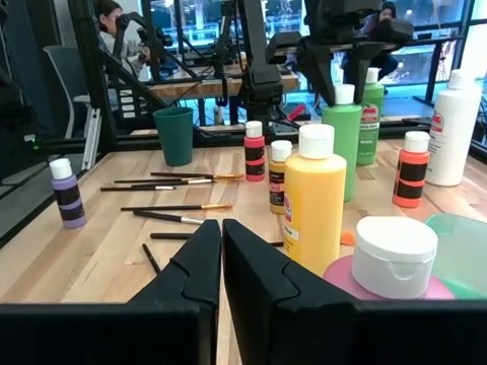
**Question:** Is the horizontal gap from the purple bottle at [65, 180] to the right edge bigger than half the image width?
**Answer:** Yes

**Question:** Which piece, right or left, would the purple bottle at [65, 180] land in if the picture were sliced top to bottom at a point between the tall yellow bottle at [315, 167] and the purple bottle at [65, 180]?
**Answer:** Left

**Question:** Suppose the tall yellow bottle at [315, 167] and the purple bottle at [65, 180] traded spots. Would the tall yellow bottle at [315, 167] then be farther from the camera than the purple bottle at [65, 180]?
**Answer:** Yes

